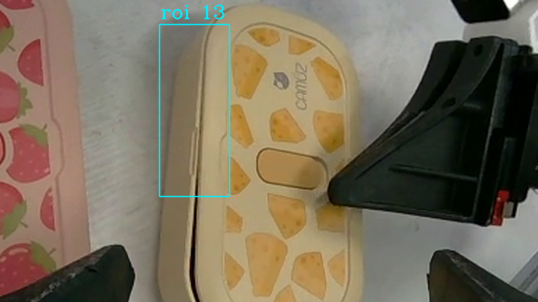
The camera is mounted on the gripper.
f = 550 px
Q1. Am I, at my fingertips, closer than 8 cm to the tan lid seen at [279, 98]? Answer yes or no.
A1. no

